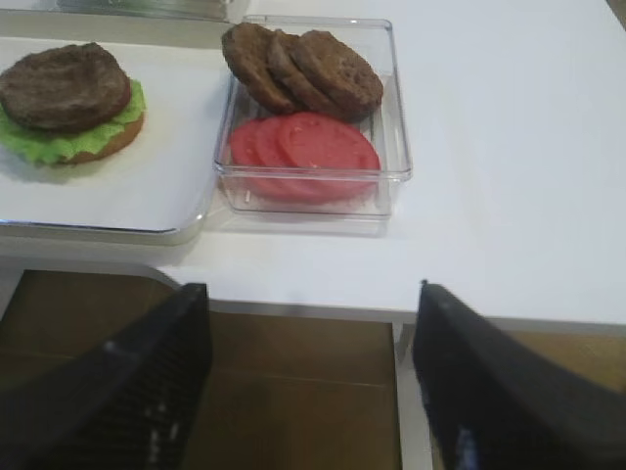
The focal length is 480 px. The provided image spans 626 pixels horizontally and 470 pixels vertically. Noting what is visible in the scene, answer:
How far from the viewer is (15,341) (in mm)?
1102

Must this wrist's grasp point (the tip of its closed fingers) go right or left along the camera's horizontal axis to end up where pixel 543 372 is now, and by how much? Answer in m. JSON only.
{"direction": "right", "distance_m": 0.036}

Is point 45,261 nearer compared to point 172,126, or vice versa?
point 45,261

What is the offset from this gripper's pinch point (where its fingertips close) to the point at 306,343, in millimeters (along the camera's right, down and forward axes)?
(-21, 261, 993)

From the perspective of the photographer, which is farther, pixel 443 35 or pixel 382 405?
pixel 382 405

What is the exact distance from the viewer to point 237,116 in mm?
373

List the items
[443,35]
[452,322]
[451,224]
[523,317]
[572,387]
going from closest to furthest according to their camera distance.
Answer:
[572,387] < [452,322] < [523,317] < [451,224] < [443,35]

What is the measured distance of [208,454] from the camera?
3.177 ft

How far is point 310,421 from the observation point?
1.009 meters

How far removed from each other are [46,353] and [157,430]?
1185 mm

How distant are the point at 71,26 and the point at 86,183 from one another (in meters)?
0.205

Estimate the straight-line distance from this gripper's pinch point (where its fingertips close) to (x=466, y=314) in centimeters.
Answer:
4.0

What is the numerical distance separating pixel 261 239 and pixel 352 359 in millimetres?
822

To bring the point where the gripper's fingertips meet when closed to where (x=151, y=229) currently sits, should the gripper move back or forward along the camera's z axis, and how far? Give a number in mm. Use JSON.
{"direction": "forward", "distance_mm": 184}

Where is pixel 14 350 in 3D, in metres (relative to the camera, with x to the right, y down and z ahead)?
(-0.682, 0.293, 1.089)

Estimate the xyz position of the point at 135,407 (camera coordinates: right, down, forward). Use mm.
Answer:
(-28, 29, 75)

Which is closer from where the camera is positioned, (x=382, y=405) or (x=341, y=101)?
(x=341, y=101)

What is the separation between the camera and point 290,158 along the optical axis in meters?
0.336

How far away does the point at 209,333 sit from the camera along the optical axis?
0.389ft

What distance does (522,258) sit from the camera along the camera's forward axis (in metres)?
0.335

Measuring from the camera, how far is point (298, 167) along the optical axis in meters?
0.315

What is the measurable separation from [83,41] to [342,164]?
0.310 m

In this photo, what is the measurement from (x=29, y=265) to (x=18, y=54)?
0.245 m

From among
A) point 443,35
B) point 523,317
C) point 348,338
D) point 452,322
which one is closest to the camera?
point 452,322

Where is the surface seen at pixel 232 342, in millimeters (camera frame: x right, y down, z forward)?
(-194, 284, 1117)

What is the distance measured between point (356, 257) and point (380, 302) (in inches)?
1.47

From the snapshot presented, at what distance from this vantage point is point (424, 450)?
0.958 m
